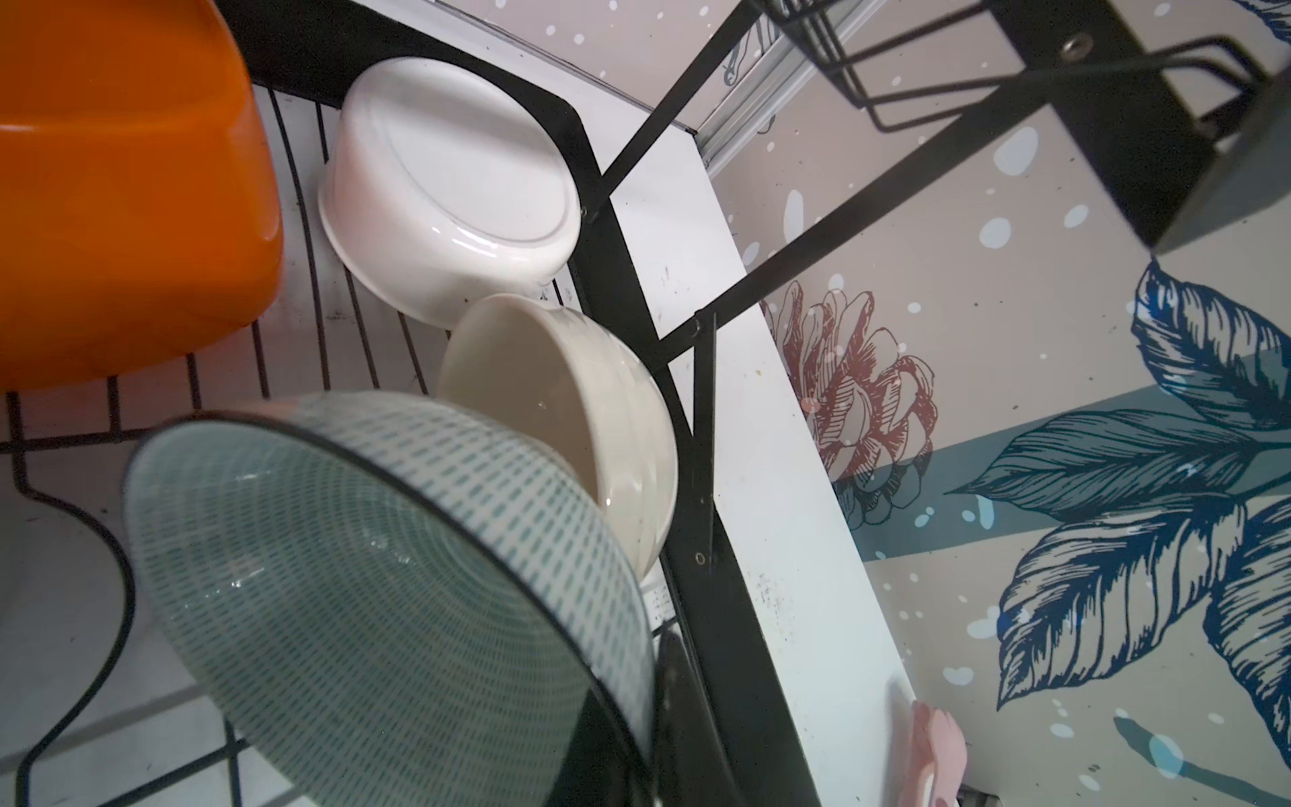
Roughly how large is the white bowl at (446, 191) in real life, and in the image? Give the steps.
Physical size ≈ 10.8 cm
Edges: (357, 276), (523, 109)
Size in pixels = √((523 - 357)² + (276 - 109)²) = 235 px
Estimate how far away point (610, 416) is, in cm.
13.6
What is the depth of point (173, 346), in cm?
14.5
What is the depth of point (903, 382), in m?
0.459
